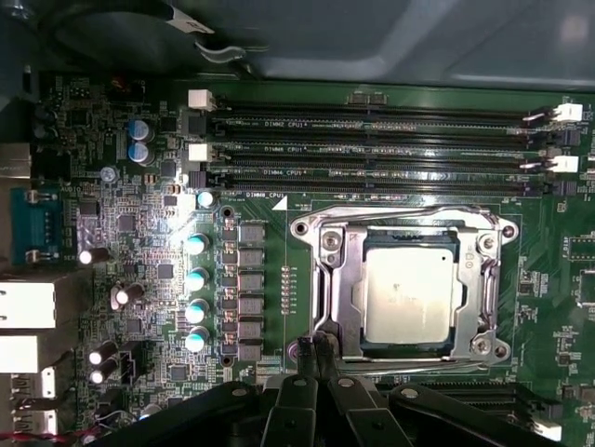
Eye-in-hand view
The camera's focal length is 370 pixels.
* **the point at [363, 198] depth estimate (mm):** 164
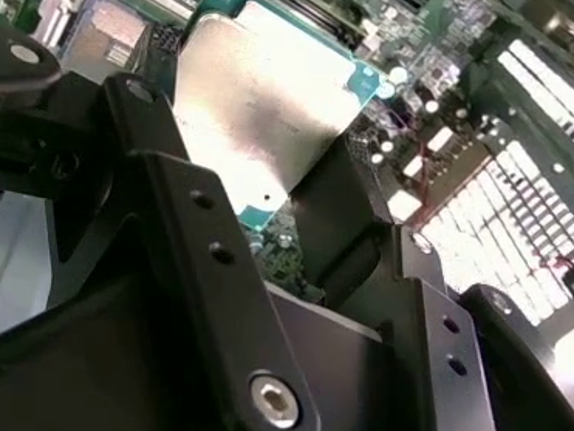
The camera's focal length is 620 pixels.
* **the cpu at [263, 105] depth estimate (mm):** 149
